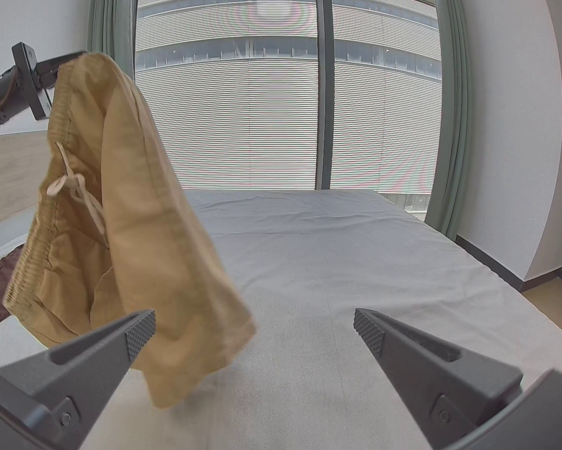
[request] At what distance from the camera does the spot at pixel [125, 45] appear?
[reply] About 90.9 cm
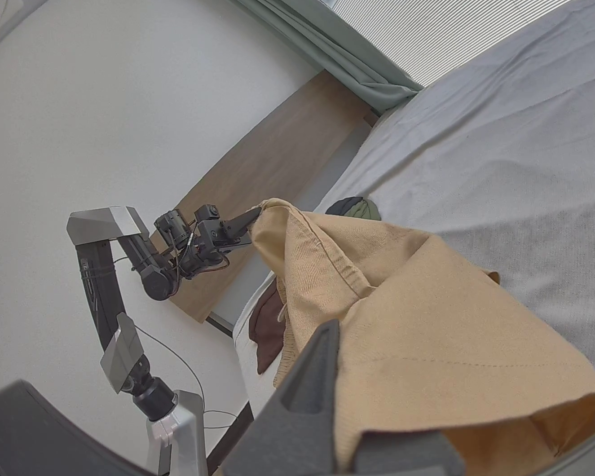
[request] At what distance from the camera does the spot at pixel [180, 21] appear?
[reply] About 98.3 cm
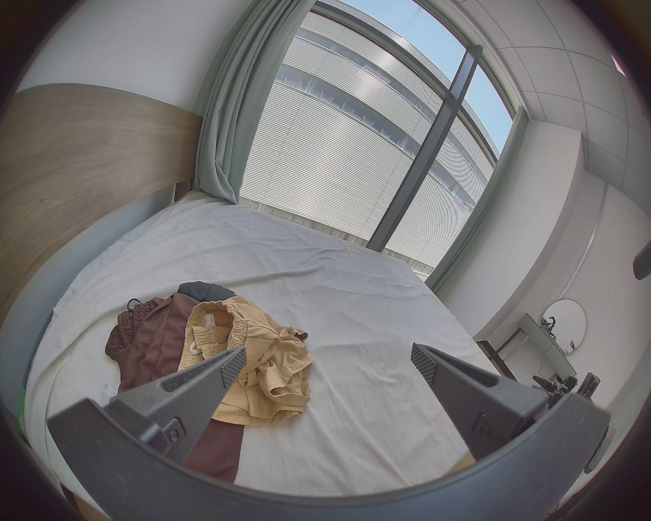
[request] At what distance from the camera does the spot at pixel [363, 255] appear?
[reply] About 133.8 cm
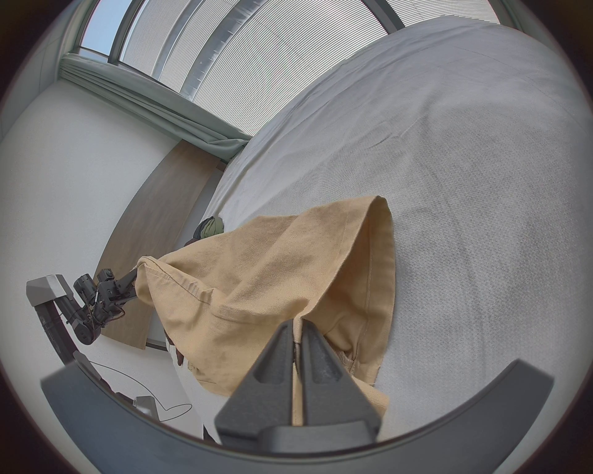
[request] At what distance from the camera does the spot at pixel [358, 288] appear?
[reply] About 10.3 cm
